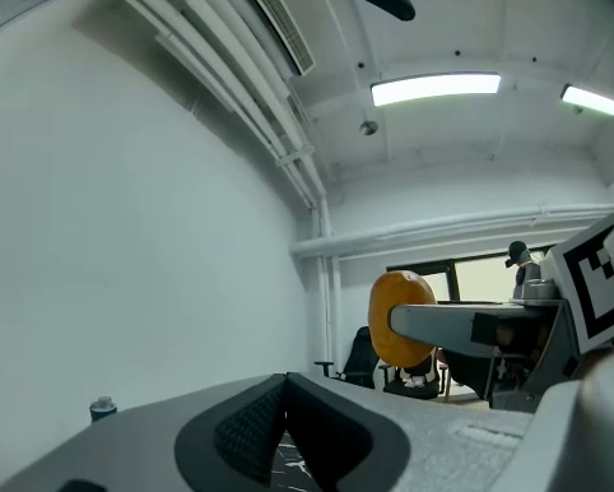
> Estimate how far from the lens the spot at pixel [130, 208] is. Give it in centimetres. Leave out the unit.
72.0
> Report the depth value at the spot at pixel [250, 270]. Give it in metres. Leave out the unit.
1.576
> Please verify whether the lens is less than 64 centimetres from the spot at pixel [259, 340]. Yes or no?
No.
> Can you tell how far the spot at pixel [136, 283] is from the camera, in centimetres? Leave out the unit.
68.0
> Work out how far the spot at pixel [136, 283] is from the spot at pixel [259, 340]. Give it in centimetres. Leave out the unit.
108.5
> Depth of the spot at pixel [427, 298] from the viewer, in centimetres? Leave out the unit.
15.1
